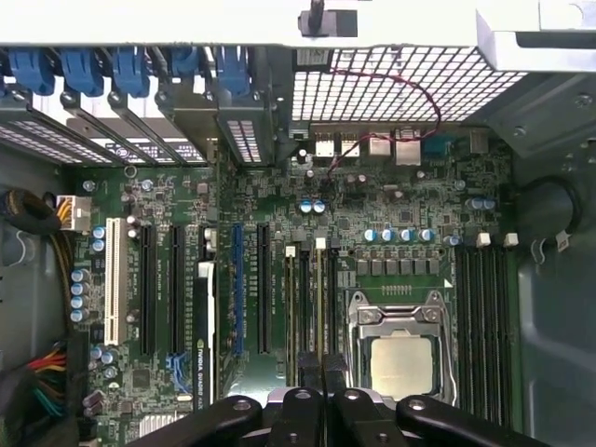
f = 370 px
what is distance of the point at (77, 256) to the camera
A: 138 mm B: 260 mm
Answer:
B
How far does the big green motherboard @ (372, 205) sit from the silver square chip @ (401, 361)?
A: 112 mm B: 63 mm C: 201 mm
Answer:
A
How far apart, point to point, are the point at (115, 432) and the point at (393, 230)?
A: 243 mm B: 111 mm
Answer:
A
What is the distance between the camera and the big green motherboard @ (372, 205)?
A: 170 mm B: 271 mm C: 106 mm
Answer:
B
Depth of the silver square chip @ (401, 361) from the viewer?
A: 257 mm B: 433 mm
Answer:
A
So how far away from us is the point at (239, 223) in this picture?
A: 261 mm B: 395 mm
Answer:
A
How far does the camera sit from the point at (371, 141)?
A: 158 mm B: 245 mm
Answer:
B
